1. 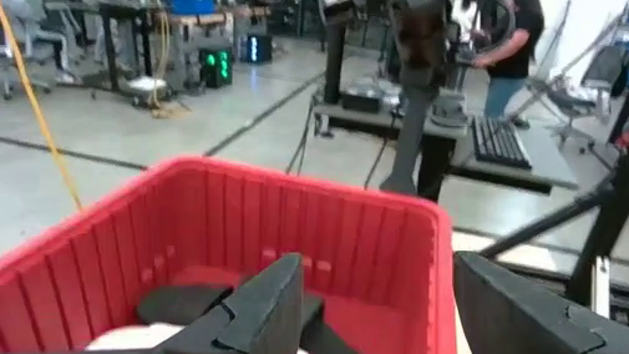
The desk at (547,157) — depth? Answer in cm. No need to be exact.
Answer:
127 centimetres
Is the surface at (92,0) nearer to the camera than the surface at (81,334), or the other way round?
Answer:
the surface at (81,334)
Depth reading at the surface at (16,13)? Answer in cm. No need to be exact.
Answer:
421 centimetres
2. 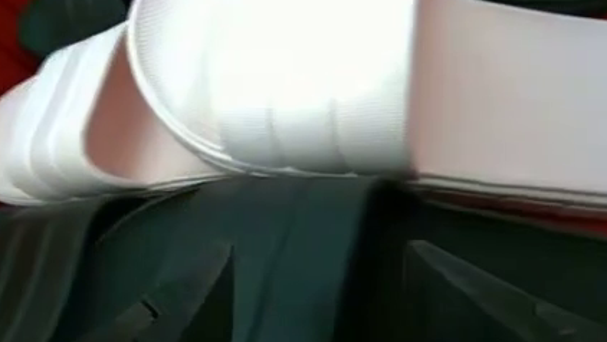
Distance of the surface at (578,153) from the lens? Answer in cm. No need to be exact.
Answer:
16 centimetres
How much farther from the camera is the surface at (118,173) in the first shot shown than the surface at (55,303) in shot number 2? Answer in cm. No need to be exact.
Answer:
279 centimetres
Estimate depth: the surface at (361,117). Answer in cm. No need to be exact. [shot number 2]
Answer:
14 centimetres
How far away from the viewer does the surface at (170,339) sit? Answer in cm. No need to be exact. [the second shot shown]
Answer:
6 centimetres
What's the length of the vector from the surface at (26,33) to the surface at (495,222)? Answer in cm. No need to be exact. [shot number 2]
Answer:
32 centimetres
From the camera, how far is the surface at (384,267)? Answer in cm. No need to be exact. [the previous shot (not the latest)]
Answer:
64 centimetres
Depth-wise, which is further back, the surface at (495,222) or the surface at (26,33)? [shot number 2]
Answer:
the surface at (26,33)
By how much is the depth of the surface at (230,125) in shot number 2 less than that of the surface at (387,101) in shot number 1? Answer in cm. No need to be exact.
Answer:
109 centimetres
